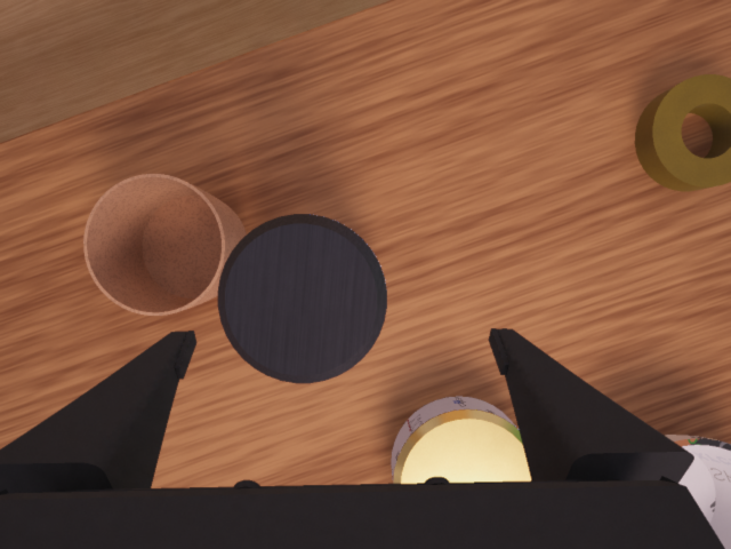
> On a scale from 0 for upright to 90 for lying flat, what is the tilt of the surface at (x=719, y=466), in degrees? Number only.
22
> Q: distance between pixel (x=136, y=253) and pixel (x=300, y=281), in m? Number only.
0.161
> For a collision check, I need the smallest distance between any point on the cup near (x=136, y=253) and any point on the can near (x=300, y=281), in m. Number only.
0.017
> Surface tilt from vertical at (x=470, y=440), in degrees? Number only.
90
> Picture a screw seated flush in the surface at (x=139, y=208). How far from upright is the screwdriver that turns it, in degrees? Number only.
87
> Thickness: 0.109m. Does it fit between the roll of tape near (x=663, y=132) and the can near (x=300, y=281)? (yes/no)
yes
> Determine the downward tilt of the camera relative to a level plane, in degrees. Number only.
88
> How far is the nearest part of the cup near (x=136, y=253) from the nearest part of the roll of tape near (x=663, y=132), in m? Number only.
0.248
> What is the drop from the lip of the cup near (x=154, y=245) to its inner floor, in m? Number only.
0.055
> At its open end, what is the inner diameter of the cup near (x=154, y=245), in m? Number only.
0.069
